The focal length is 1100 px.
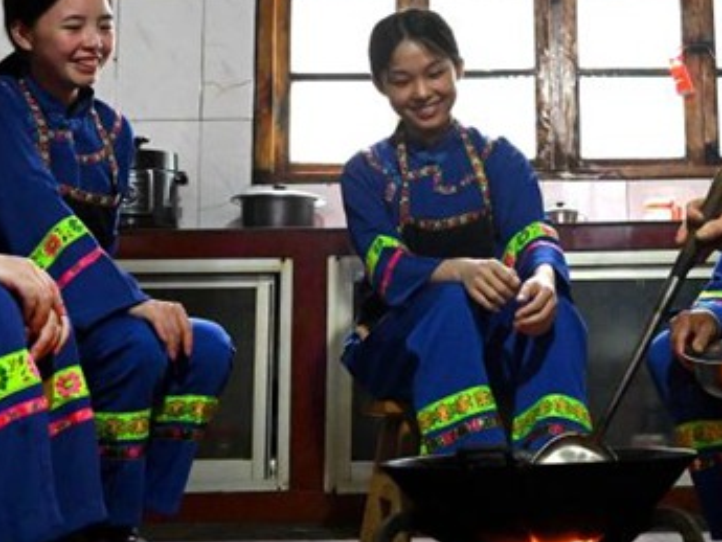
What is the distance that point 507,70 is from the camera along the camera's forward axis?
4299mm

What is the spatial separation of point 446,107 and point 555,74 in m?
1.68

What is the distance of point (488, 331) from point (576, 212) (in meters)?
1.58

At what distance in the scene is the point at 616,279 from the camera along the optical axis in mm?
3470

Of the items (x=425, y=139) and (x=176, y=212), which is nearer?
(x=425, y=139)

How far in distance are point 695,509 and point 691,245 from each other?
1847mm

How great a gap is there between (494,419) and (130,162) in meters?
1.05

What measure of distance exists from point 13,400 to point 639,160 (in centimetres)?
311

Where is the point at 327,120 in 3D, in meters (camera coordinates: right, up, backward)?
(-0.12, 0.59, -4.37)

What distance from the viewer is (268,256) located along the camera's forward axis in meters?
3.60

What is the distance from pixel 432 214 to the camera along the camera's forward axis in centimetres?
272

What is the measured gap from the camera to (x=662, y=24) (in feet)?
14.0

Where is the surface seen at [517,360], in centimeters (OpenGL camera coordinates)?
(34, -19, -235)

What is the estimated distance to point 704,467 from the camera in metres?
2.23

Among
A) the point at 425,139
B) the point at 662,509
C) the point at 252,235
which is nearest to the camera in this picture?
the point at 662,509

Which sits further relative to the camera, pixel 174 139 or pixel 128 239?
pixel 174 139

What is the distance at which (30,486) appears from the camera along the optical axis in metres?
1.56

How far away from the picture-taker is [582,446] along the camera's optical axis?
5.75 ft

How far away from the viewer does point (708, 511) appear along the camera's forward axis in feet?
7.38

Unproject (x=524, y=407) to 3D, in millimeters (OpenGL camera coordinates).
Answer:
(348, -287, -2310)

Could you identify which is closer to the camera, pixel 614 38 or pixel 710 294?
pixel 710 294

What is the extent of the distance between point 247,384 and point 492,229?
1206 mm

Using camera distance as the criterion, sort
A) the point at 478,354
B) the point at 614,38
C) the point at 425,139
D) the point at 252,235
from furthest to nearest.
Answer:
the point at 614,38 > the point at 252,235 > the point at 425,139 > the point at 478,354
